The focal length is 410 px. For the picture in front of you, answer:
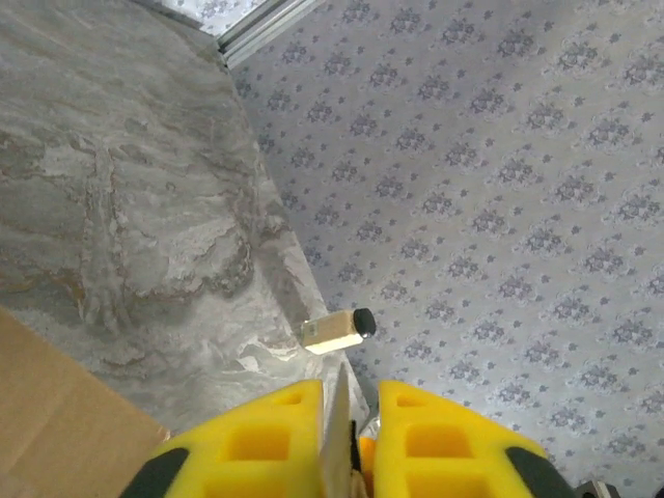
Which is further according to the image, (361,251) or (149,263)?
(361,251)

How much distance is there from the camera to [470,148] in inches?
25.28

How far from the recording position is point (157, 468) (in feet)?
0.189

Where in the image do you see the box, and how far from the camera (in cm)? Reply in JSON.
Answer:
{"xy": [52, 414], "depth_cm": 15.4}

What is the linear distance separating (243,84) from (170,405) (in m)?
0.609

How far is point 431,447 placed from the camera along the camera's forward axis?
0.070 metres

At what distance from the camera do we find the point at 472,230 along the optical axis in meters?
0.662

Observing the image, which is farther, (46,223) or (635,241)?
(635,241)

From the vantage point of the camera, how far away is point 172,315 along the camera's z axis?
427mm

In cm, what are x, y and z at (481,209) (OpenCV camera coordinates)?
(23.2, -6.5, 65.0)

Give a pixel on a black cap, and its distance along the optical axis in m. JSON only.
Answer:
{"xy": [364, 323], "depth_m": 0.573}

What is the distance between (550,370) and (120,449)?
65.6cm

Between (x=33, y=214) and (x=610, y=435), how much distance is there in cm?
80.7

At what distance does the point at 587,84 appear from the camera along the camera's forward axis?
1.855 ft

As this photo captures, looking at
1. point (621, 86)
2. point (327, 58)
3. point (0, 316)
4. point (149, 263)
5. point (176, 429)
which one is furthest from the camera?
point (327, 58)

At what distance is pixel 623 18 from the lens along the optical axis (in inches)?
21.15

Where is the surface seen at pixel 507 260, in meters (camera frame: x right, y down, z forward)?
(0.273, 0.018, 0.648)

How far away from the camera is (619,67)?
54.8 centimetres

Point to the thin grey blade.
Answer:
[338,431]

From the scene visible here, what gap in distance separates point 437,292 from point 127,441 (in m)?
0.590
